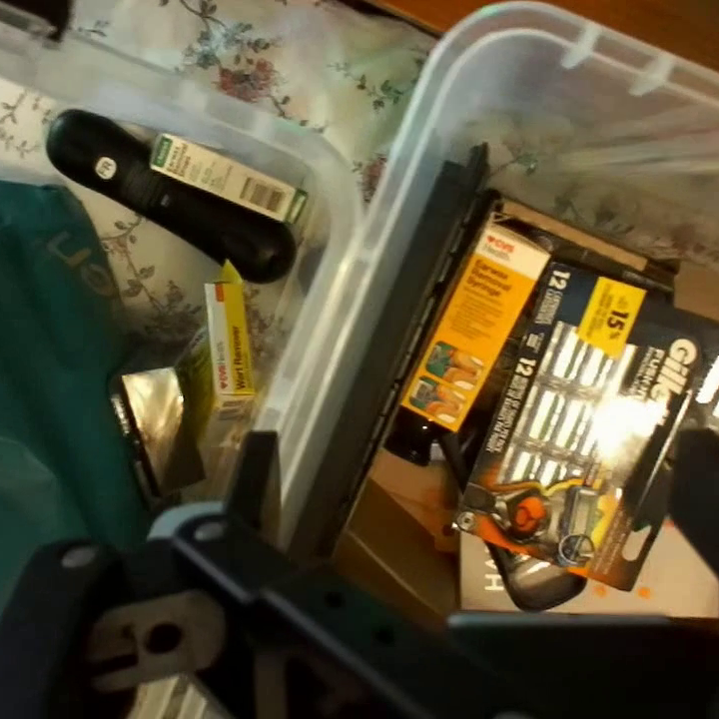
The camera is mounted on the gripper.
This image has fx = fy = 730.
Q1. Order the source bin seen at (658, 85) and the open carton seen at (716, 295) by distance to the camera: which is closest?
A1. source bin

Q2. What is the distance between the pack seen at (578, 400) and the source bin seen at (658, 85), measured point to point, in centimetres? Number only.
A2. 25.4

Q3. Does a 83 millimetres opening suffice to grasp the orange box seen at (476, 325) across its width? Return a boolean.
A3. True

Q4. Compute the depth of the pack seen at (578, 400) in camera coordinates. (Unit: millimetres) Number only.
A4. 492

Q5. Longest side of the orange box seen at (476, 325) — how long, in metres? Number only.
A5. 0.133

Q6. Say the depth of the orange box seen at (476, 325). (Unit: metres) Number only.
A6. 0.466

